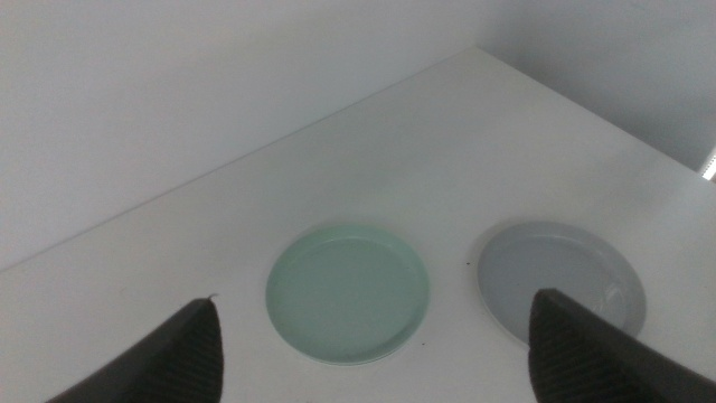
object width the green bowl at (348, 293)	18.8 centimeters
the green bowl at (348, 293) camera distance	58.9 centimeters
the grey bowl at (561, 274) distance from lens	60.2 centimeters
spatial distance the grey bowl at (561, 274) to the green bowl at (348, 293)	25.3 centimeters
